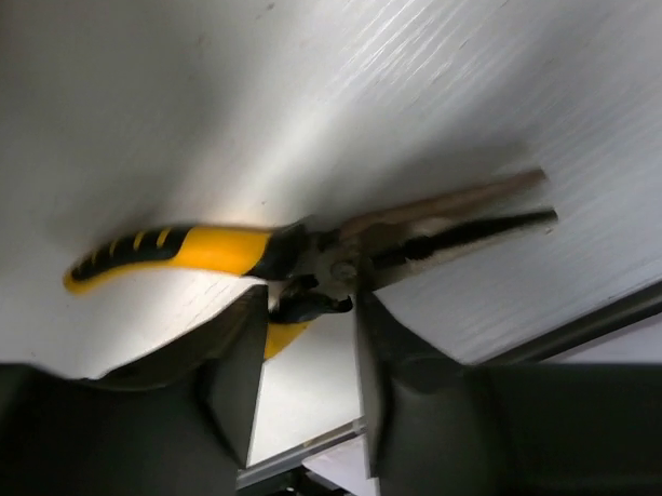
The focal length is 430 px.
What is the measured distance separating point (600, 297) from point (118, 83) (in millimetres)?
157

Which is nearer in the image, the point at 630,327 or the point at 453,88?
the point at 453,88

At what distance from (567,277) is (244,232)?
0.332 ft

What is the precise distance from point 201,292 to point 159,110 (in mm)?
70

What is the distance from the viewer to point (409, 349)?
0.291ft

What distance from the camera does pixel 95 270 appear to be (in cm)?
14.8

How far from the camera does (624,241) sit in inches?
4.70

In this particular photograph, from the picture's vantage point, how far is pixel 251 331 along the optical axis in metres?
0.115

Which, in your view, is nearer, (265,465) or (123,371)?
(123,371)

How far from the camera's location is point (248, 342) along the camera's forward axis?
0.114m

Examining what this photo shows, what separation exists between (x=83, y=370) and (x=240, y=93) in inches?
6.89

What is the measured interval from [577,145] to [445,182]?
3.3cm

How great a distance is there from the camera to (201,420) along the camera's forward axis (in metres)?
0.073

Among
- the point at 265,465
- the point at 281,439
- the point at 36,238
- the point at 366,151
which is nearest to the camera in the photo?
the point at 366,151

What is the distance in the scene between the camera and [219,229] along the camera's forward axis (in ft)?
0.449

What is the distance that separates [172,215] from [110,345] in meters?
0.090

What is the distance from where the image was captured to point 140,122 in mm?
123

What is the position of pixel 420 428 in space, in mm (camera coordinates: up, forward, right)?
(-21, 50, 11)

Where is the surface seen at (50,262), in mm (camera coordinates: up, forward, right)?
(-6, 166, -112)

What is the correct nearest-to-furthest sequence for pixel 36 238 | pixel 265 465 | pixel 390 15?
pixel 390 15
pixel 36 238
pixel 265 465

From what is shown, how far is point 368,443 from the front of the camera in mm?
100

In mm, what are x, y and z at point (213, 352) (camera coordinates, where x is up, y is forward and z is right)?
(-22, 87, -24)
